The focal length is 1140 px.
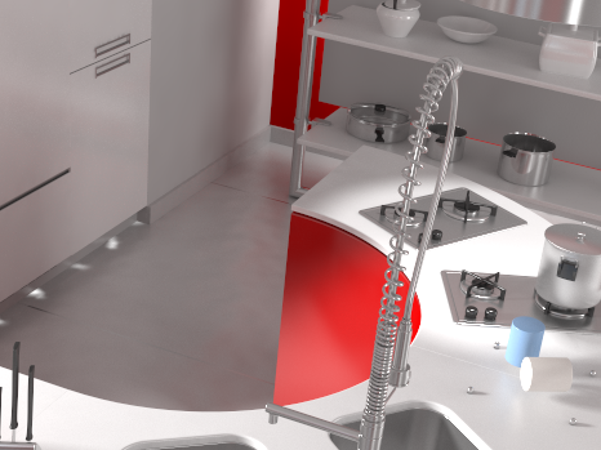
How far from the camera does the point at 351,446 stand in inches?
101

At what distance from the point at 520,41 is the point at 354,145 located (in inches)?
35.0

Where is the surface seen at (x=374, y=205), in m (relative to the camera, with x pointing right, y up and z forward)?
(0.23, 0.06, 3.55)

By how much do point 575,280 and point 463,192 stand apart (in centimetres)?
82

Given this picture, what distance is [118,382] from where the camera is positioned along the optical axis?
411 centimetres

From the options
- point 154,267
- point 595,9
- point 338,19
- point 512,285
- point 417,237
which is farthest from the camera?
point 338,19

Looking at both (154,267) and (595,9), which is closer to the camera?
(595,9)

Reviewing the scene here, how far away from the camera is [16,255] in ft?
14.4

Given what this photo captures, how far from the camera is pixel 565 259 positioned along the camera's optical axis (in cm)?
293

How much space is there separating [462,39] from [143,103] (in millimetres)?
1414

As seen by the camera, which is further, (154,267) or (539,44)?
(539,44)

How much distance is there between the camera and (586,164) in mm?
5381

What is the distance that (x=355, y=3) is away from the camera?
5.58 meters

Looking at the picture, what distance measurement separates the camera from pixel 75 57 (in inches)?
175

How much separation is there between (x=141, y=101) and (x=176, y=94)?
0.31 metres

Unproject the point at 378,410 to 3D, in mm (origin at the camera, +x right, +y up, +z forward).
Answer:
(136, -323, 1969)

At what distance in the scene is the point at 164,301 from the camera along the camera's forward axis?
4672mm

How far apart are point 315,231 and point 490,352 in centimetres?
86

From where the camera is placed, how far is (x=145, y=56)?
492cm

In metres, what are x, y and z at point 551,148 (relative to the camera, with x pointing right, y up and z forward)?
(1.13, 0.34, 5.14)

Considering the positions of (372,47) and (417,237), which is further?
(372,47)

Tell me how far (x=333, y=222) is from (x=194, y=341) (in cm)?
118

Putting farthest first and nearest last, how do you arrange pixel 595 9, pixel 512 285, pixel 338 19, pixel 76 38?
pixel 338 19 > pixel 76 38 > pixel 512 285 > pixel 595 9
